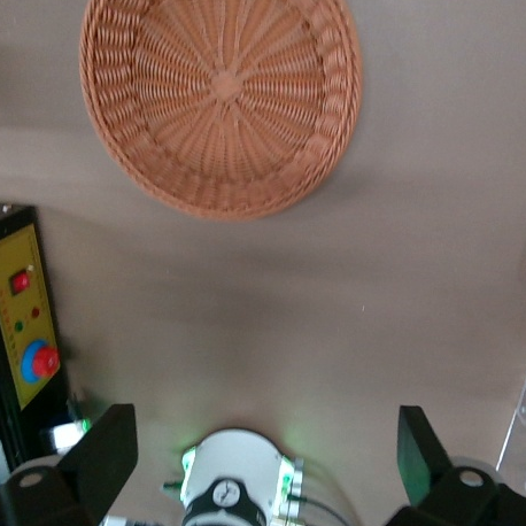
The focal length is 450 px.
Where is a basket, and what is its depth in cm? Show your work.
Pixel: (222, 97)
Edge pixels: (85, 103), (361, 103)
Span in the image = 361 - 85 = 276 px
Physical span ≈ 29.5 cm
Depth = focal length × physical span / span in the image = 450 × 29.5 / 276 = 48.1 cm
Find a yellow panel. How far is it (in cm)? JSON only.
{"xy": [25, 320], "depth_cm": 58.2}
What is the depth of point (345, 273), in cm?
60.1
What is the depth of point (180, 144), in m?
0.532
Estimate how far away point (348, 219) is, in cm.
57.0
